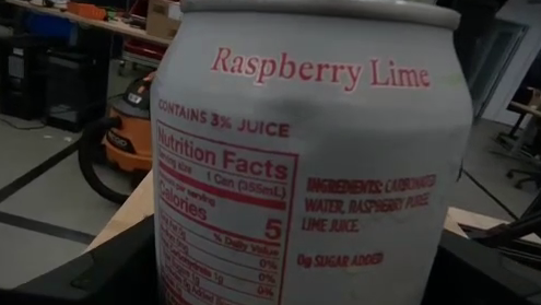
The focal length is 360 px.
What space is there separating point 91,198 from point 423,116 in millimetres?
2021

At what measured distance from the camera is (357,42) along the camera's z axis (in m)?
0.059

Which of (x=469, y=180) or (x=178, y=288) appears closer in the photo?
(x=178, y=288)

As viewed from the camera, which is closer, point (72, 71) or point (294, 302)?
point (294, 302)

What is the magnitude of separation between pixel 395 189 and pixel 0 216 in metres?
1.909

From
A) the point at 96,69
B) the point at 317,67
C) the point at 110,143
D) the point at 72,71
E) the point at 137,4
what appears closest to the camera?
the point at 317,67

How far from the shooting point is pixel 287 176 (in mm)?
59

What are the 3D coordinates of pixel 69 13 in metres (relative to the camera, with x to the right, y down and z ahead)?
(-1.320, -0.910, 2.291)

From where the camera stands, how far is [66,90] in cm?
235.6

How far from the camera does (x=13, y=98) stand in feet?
7.707

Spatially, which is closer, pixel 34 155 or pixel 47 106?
pixel 34 155

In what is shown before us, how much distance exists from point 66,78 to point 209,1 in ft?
8.776

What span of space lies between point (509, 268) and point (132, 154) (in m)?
2.088

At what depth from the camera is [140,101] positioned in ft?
6.509

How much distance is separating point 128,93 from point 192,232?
7.043 feet

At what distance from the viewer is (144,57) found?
3.518 metres

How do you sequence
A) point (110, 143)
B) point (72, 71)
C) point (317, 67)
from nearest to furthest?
point (317, 67)
point (110, 143)
point (72, 71)

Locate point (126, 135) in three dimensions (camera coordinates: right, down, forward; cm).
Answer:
(-82.0, -9.8, 198.0)

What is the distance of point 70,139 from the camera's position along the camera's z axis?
2.344 m

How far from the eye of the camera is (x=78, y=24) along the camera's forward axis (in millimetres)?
2475

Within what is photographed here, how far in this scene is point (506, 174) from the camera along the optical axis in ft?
13.623

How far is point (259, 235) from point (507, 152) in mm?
5723

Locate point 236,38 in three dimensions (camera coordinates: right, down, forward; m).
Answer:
(-0.006, -0.019, 0.061)
